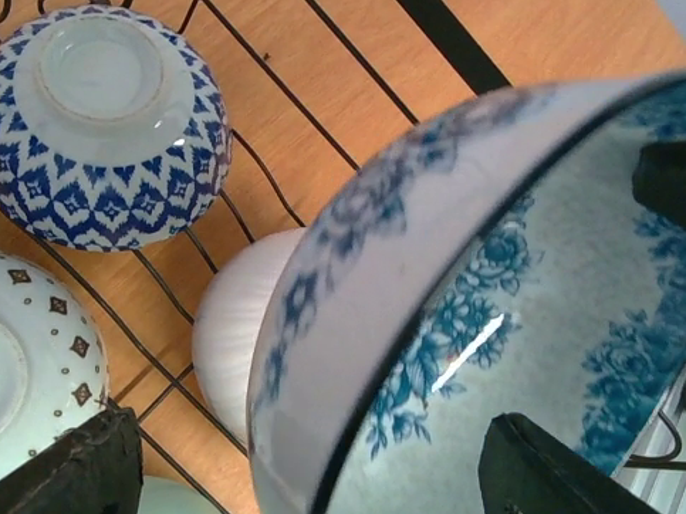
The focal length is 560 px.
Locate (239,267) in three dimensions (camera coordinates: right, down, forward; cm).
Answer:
(-4.8, 0.5, 25.3)

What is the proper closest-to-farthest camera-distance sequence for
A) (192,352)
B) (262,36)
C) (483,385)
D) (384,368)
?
(384,368)
(483,385)
(192,352)
(262,36)

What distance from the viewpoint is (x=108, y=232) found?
0.753 ft

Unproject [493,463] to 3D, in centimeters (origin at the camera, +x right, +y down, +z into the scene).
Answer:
(2.4, 3.3, 9.2)

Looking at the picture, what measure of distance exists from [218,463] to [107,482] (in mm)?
219

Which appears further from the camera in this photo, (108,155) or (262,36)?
(262,36)

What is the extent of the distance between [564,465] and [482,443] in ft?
0.271

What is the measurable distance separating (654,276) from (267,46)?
28.4 centimetres

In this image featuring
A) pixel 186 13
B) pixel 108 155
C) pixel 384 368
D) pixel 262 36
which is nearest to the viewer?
pixel 384 368

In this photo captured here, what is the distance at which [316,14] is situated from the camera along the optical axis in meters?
0.375

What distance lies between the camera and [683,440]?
0.456 meters

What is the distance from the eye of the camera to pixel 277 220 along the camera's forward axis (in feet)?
1.079

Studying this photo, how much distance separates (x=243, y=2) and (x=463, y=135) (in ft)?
1.054

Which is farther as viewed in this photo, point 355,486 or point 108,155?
point 108,155

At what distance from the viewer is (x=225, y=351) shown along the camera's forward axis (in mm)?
240

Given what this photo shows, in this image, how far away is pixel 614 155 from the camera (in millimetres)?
114

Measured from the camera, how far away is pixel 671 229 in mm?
128

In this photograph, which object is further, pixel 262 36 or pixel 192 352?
pixel 262 36

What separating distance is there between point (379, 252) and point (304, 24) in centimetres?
33.9

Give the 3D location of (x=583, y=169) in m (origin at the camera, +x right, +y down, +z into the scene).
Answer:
(0.051, -0.019, 0.121)

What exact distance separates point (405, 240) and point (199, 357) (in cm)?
20.4

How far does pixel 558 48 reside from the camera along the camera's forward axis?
49.7cm

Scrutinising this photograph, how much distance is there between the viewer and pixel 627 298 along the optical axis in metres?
0.142
